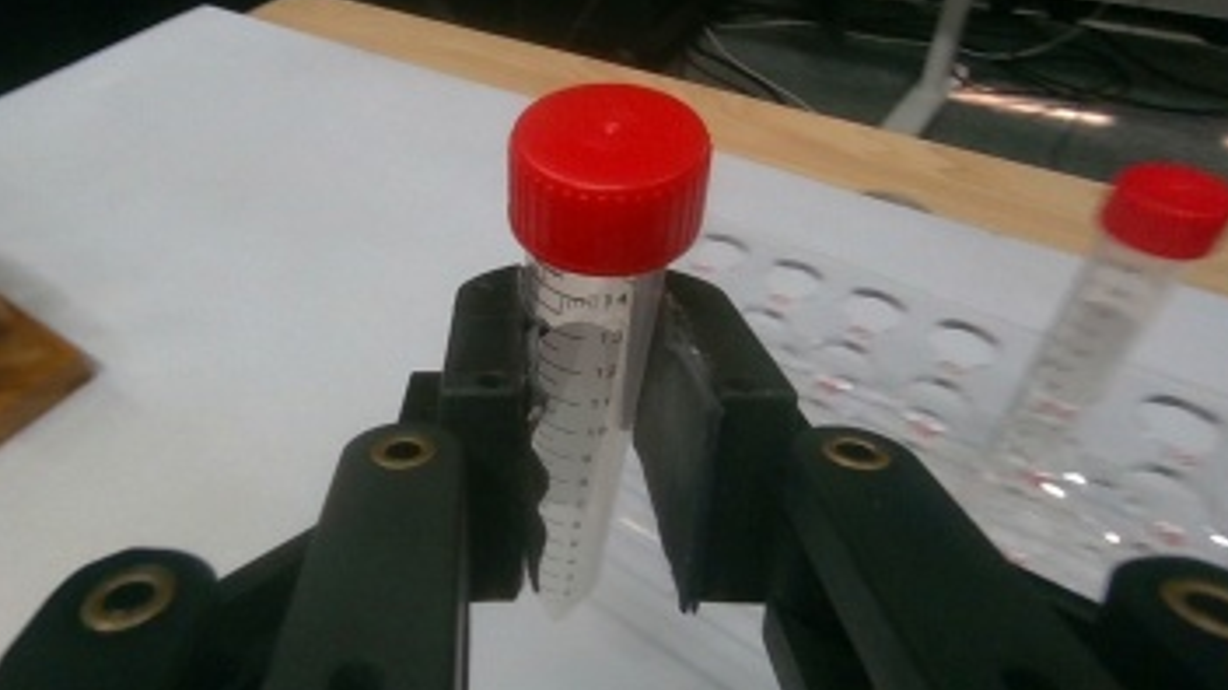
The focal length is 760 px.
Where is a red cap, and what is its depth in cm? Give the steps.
Pixel: (610, 145)
Opposite edges: (512, 180), (704, 180)
Span in the image = 704 − 512 = 192 px
Real span ≈ 1.6 cm
Depth = focal length × real span ÷ span in the image = 760 × 1.6 ÷ 192 = 6.3 cm
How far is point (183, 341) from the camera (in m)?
0.333
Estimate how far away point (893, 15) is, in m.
1.911
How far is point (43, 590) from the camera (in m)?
0.250
